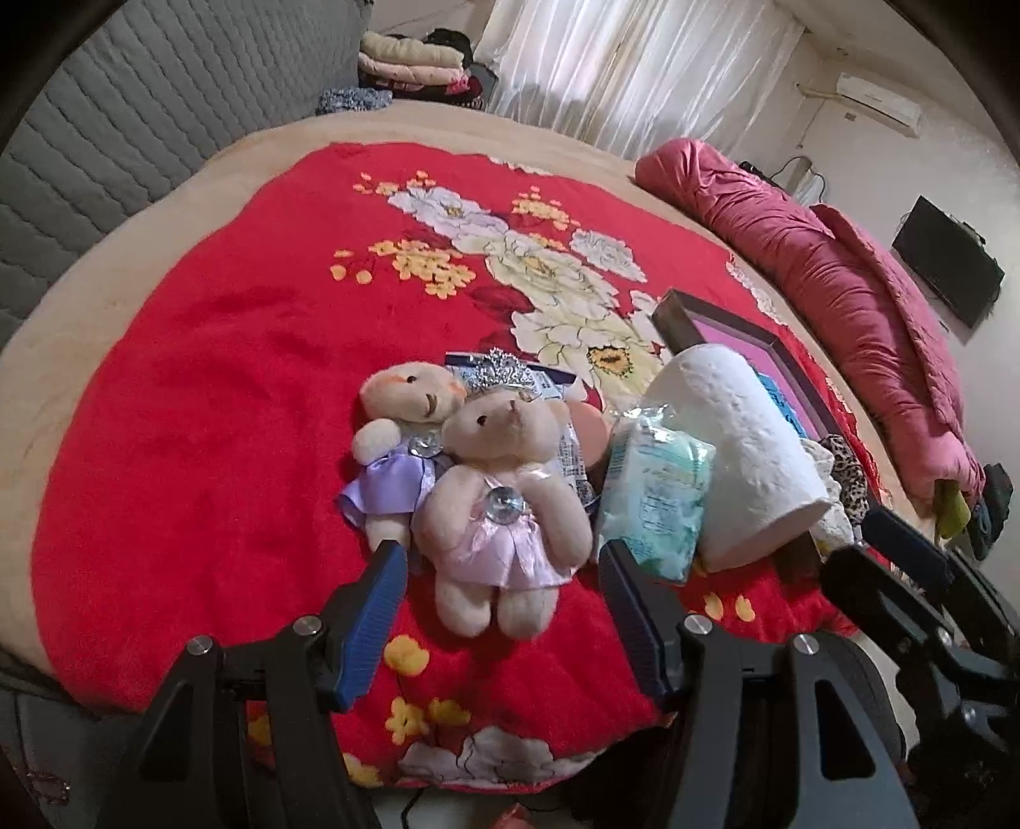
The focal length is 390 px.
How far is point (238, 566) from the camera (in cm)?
13.2
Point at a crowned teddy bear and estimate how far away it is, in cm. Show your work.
Location: (501, 525)
Opposite edges: (414, 516), (570, 486)
Apparent size = sqrt((570 - 414)^2 + (516 - 486)^2) = 159 px
Real size ≈ 6.3 cm
Depth = focal length * real size / apparent size = 390 * 6.3 / 159 = 15.5 cm
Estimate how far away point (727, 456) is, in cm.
18.8
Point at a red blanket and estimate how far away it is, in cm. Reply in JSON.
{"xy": [189, 513], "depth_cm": 13.2}
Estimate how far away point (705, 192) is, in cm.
87.1
